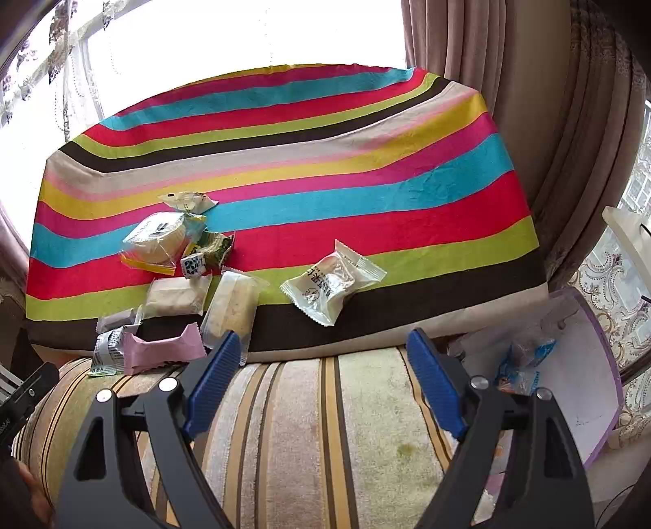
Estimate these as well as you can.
Would the point at [171, 312] be farther from the viewpoint than the point at [251, 131]?
1. Yes 2. No
2

Check whether the point at [417, 171] lies at a greater depth than the point at [435, 288].
1. Yes 2. No
1

What's the straight distance from the point at [171, 312] over to the point at [359, 186]?
1. 0.652m 2. 0.296m 3. 0.439m 4. 0.968m
2

Does the camera see the point at [427, 74] at a greater distance than the point at [210, 215]?
1. No 2. Yes
2

Determine the distance from the point at [251, 131] to the point at [435, 288].
1. 0.315m 2. 0.469m
2

What is the depth value of the point at [359, 186]?
1. 0.707m 2. 1.417m 3. 0.353m 4. 2.837m
3

